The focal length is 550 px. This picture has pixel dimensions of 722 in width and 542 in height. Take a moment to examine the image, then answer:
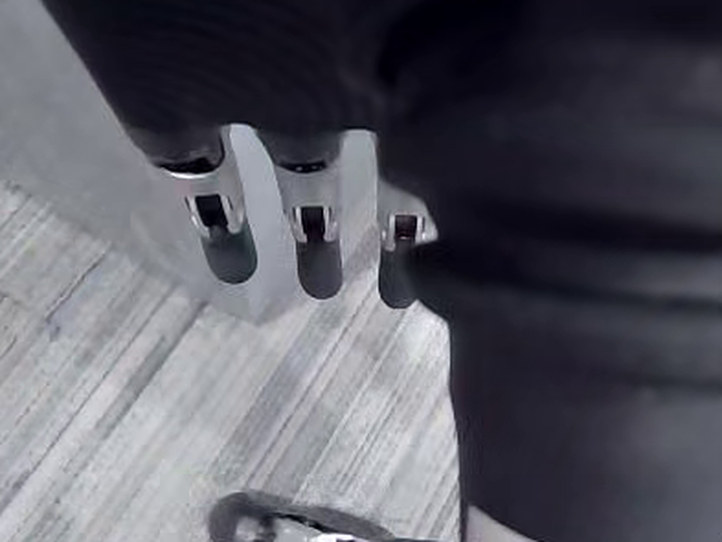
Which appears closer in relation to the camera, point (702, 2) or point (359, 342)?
point (702, 2)

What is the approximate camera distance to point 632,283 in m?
0.086

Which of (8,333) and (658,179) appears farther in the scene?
(8,333)

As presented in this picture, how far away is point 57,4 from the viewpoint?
2.92 inches

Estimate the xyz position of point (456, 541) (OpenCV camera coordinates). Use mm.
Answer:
(106, 297, 577)

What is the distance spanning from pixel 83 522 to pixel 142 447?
0.088 m

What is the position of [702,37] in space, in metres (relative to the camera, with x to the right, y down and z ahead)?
(0.044, -0.029, 0.074)

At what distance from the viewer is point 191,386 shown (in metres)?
0.584

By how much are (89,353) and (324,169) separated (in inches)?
21.71

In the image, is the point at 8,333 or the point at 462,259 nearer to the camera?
the point at 462,259

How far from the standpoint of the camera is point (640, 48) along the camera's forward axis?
7.6cm

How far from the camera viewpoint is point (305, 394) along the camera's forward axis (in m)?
0.593

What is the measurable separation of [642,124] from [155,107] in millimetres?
71

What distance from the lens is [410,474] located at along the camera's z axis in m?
0.579

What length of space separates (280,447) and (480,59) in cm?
56.3

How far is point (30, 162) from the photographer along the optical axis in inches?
22.43

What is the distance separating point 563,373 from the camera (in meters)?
0.094

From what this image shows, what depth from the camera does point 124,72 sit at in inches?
3.34

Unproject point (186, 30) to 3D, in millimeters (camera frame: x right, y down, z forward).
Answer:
(-21, -29, 74)

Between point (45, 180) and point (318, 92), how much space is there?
1.930 ft

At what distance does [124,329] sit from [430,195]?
0.590 m
